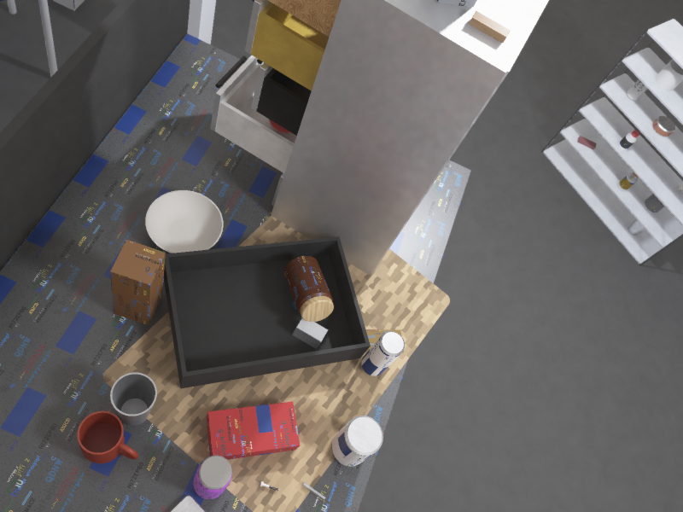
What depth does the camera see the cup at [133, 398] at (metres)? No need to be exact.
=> 1.2m
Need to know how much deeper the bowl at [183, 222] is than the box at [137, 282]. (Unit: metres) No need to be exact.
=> 0.3m
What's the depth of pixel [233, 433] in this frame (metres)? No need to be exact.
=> 1.2m
